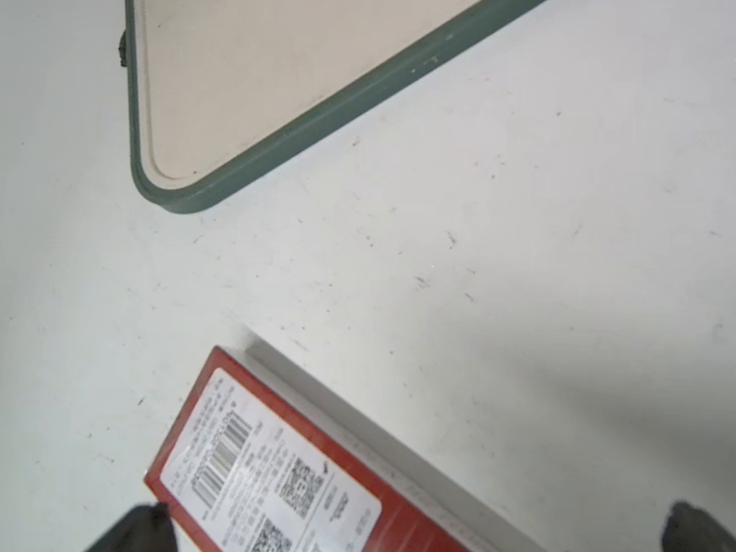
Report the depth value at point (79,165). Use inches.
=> 11.6 inches
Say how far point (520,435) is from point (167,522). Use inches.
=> 3.6 inches
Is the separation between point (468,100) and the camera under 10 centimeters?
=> nope
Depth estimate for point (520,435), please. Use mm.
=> 156 millimeters
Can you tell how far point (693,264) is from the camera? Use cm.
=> 14.3 centimeters
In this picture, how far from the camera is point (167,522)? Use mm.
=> 104 millimeters
